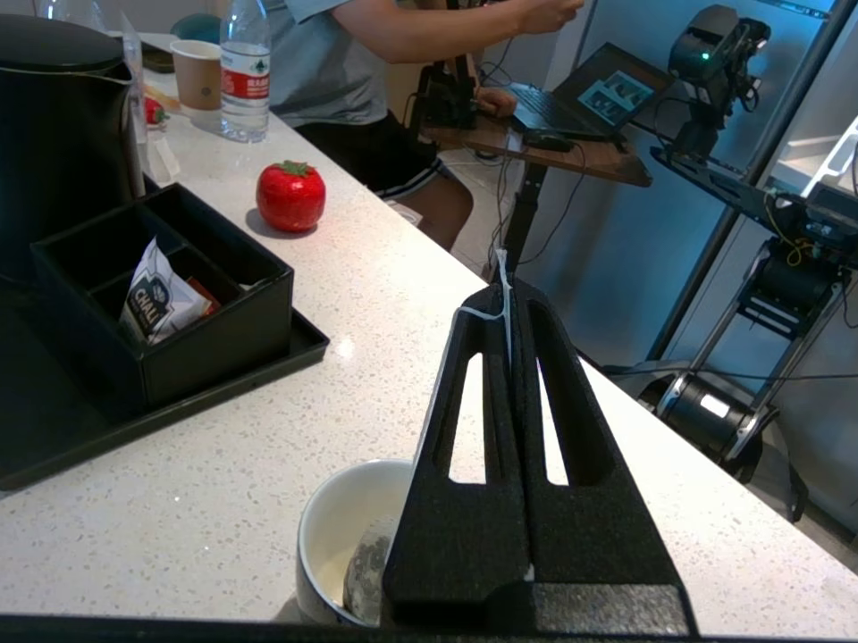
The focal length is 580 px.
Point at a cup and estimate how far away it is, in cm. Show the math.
Location: (195, 54)
Opposite edges: (196, 40), (196, 109)
Apparent size = 109 - 40 = 69 px
Actual size ~ 9.2 cm
Distance = focal length * actual size / apparent size = 580 * 9.2 / 69 = 77.3 cm
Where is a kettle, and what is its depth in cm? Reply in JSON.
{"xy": [32, 72], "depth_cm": 38.7}
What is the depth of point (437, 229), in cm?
157.3
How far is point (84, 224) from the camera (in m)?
0.436
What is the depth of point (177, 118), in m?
0.832
